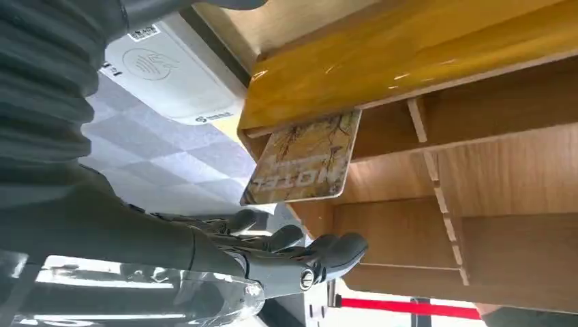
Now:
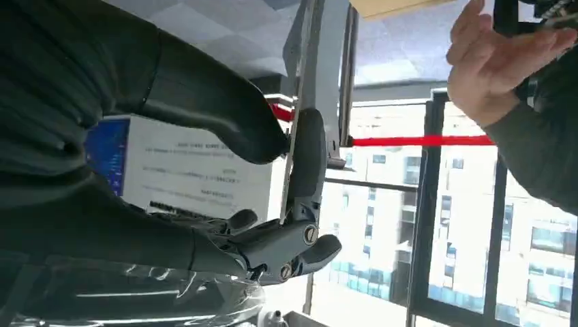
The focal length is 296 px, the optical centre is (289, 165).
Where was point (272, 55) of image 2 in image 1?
hidden
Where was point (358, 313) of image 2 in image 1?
out of view
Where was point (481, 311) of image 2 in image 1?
out of view
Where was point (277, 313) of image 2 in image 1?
out of view
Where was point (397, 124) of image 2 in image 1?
hidden
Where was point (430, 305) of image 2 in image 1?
out of view
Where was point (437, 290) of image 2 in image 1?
out of view
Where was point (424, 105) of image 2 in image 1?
hidden
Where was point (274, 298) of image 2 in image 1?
out of view
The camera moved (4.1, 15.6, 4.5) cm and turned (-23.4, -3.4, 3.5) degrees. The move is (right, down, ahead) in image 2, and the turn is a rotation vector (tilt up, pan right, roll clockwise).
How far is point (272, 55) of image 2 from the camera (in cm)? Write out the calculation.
Same point in image 1: hidden, so can't triangulate
Depth ≈ 255.1 cm
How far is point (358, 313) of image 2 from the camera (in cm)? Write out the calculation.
Same point in image 1: out of view, so can't triangulate
Depth ≈ 320.1 cm
